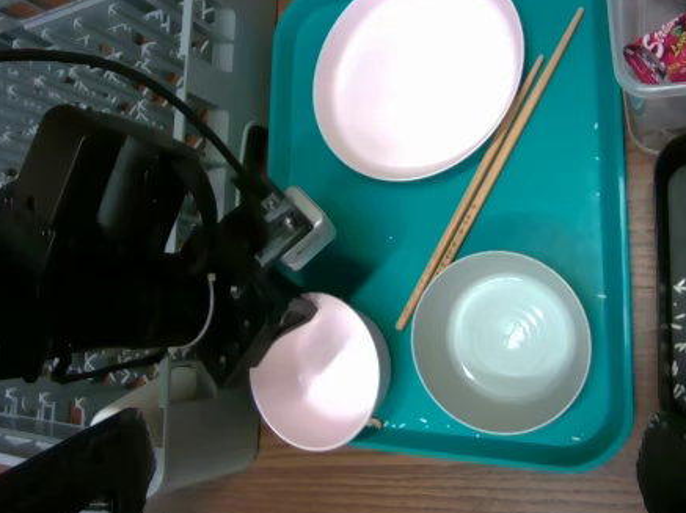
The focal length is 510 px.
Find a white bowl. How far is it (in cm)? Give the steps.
Location: (499, 330)
Endpoints: (501, 253), (501, 433)
Size in the image = 433 - 253 = 180 px
Actual size: about 12.1 cm
Distance = focal length * actual size / size in the image = 510 * 12.1 / 180 = 34.3 cm
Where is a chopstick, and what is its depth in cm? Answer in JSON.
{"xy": [465, 215], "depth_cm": 40.2}
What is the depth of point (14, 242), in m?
0.232
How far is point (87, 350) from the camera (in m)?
0.264
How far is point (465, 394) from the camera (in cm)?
36.9
